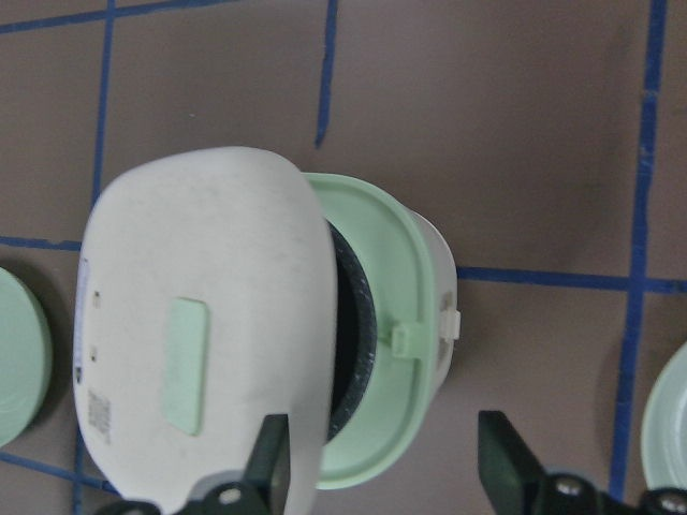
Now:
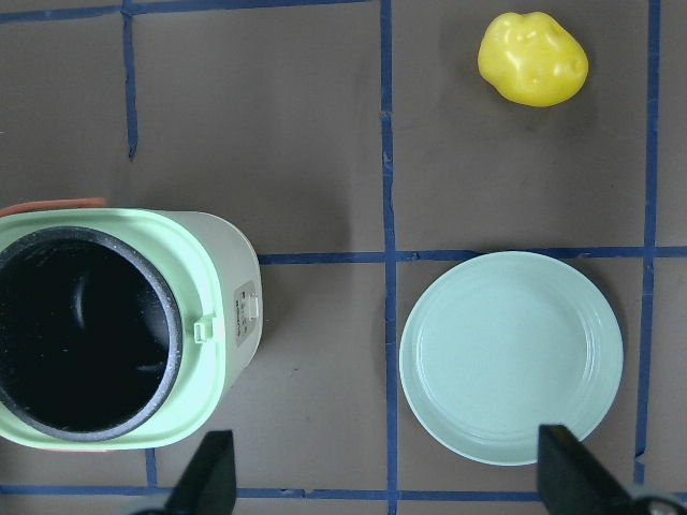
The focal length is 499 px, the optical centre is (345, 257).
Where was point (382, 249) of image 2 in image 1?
[626, 273]
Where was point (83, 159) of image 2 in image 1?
[269, 143]
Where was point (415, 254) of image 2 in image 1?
[676, 284]
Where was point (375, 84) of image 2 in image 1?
[635, 55]
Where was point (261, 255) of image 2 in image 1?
[457, 266]
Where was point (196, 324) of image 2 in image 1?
[396, 330]
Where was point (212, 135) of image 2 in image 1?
[412, 119]
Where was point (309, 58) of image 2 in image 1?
[546, 25]
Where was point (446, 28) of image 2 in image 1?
out of view
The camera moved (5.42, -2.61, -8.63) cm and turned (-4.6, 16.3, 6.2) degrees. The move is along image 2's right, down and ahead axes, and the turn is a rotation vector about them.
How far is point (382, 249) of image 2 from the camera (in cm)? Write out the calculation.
In image 1: (626, 273)
Lens distortion: small
With the camera's turn undone = (626, 273) rotated by (4.6, -16.3, -6.2) degrees = (460, 213)
Disparity in x = 460 - 382 = 78 px
Pixels from centre = 460 - 345 = 115 px
Depth = (focal length * move right - pixels from centre * move ahead) / disparity = (499 * 5.42 - 115 * (-8.63)) / 78 = (2704.58 - (-992.45)) / 78 = 3697.03 / 78 = 47.4 cm
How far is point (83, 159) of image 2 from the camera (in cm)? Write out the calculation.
In image 1: (269, 143)
Lens distortion: small
With the camera's turn undone = (269, 143) rotated by (4.6, -16.3, -6.2) degrees = (93, 105)
Disparity in y = 105 - 159 = -54 px
Pixels from centre = 105 - 257 = -152 px
Depth = (focal length * move down - pixels from centre * move ahead) / disparity = (499 * (-2.61) - (-152) * (-8.63)) / (-54) = (-1302.39 - 1311.76) / (-54) = -2614.15 / (-54) = 48.4 cm
